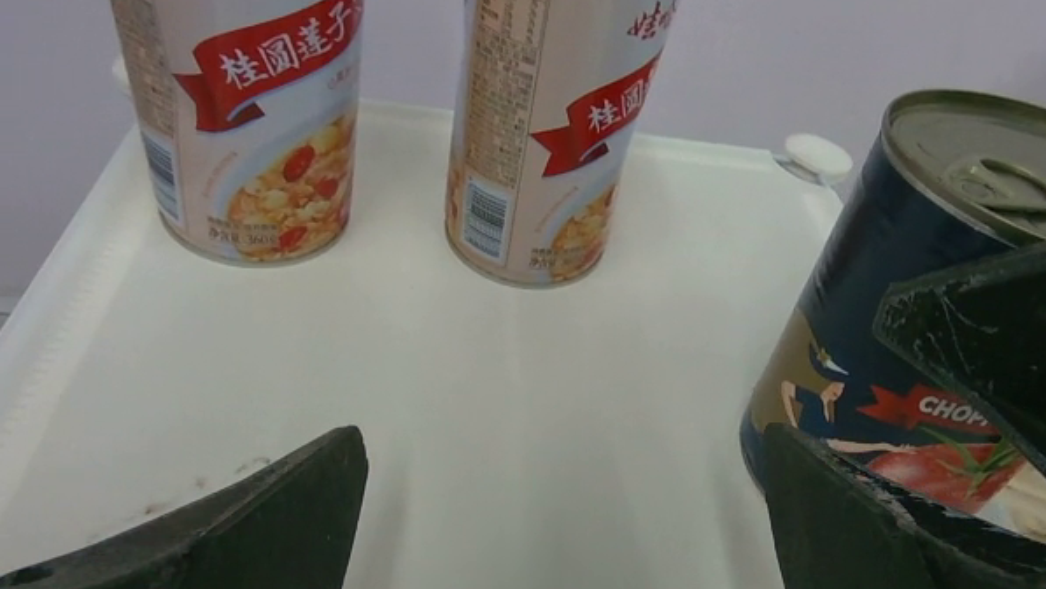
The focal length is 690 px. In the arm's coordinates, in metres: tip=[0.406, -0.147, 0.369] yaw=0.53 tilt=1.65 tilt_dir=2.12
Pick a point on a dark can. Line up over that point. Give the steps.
Dark can: at (971, 176)
Going straight down, the gripper lands at: (524, 550)
Error right in the image ≈ 0.079 m
Error up in the image ≈ 0.038 m
Image right, in the arm's axes = (cos(yaw), sin(yaw)) = (cos(0.53), sin(0.53)) = (0.863, 0.506)
Image up, in the arm's axes = (-sin(yaw), cos(yaw)) = (-0.506, 0.863)
Move = error right × image right + error up × image up = 0.079 × (0.863, 0.506) + 0.038 × (-0.506, 0.863) = (0.049, 0.073) m
Goal = tip + move = (0.406, -0.147) + (0.049, 0.073) = (0.455, -0.074) m
Distance to move = √(0.049² + 0.073²) = 0.088 m
Lined up already (within 0.02 m)? 0.088 ≥ 0.02, so no
